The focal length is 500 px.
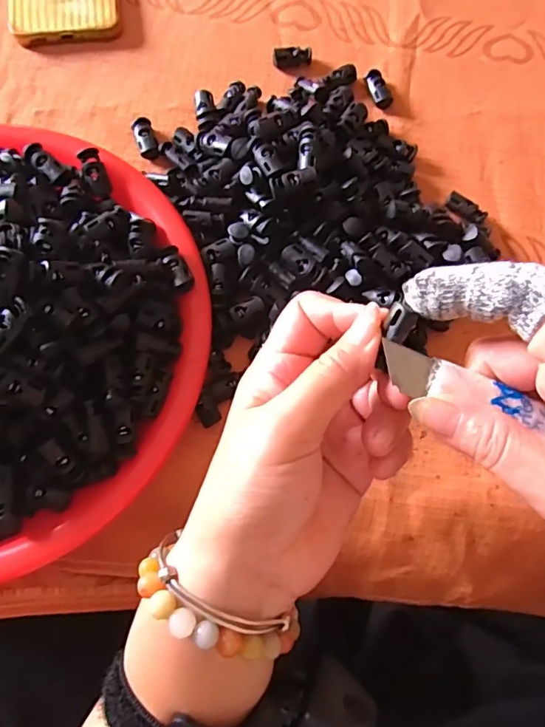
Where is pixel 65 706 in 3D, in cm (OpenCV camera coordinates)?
(-10.4, 17.2, 25.2)

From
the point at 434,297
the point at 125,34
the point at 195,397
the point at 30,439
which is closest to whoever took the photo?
the point at 434,297

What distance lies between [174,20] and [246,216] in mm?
190

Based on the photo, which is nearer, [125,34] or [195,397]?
[195,397]

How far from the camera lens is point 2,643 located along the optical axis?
9.88 inches

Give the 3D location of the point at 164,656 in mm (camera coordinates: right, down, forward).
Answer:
(-42, 114, 195)

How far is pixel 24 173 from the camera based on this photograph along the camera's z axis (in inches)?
11.39

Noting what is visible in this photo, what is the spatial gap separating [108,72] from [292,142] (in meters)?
0.156

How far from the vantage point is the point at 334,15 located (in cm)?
37.9

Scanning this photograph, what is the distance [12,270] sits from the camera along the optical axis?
0.757 ft

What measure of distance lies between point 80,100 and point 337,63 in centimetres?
18.5

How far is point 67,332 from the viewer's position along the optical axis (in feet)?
0.800

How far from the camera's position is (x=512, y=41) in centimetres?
37.5

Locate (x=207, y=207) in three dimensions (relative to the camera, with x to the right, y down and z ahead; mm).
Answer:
(-39, -93, 301)

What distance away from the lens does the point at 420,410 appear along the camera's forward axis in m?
0.183

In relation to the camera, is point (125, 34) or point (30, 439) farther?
point (125, 34)

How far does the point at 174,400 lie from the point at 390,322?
0.126 m

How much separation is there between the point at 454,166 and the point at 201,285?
7.70 inches

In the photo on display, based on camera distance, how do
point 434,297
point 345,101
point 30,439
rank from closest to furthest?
point 434,297 → point 30,439 → point 345,101

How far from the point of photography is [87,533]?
244mm

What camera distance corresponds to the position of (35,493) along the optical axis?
0.248m

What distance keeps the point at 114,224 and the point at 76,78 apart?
0.154m
